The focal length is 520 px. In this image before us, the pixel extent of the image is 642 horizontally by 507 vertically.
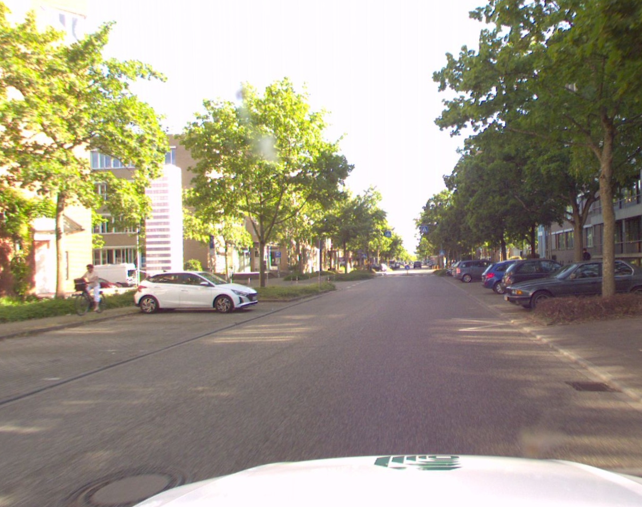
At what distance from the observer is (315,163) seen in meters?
24.3

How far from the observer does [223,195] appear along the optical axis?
2391 cm

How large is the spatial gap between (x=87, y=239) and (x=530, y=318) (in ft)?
94.9

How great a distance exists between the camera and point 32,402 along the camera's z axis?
6.98m

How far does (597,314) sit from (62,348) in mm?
11555

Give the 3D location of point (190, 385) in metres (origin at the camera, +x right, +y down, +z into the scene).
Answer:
(-1.63, 1.71, 7.19)

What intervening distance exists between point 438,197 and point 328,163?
56.0m

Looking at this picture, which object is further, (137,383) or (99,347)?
(99,347)

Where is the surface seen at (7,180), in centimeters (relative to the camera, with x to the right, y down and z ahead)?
(-1117, -265, 2139)

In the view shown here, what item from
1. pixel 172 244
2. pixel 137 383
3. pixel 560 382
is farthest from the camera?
pixel 172 244

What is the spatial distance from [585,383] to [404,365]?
2.55 meters

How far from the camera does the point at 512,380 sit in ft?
20.5

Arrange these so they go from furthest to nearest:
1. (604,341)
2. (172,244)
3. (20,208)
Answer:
(172,244) → (20,208) → (604,341)

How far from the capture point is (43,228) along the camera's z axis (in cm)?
3111

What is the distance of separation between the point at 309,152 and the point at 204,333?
11917 mm

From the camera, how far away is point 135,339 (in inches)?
501

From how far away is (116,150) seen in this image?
2262 centimetres

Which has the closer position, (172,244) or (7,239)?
(7,239)

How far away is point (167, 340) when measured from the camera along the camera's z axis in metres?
12.4

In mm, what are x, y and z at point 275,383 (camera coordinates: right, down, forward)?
(-519, 1671, 6887)

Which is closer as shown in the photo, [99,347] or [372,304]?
[99,347]

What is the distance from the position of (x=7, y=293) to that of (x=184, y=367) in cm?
1945

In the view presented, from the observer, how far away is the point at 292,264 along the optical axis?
72193mm
